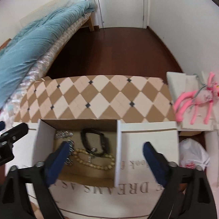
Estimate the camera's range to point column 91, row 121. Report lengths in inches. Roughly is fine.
~8 in
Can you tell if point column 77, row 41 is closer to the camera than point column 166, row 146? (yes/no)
no
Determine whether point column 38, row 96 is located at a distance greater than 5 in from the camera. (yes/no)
yes
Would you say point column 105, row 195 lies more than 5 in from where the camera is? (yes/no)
yes
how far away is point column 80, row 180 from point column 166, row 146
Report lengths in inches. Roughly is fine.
~8 in
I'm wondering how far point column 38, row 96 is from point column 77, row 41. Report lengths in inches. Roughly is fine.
~60 in
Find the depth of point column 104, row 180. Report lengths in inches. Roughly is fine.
~7 in
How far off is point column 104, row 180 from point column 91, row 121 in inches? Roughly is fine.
~5 in
